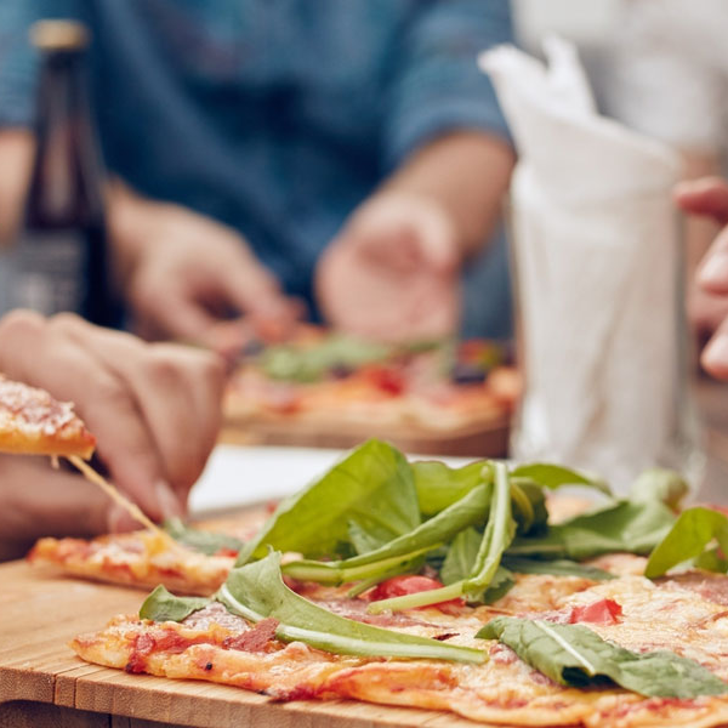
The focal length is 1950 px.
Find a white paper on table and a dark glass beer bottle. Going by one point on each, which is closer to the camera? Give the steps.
White paper on table: at (595, 276), depth ~ 83.3 cm
Dark glass beer bottle: at (66, 192), depth ~ 138.6 cm
Compare the depths: 83.3 < 138.6
Closer to the camera: white paper on table
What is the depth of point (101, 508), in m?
0.69
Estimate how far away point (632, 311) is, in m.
0.84
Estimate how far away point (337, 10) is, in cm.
193.2
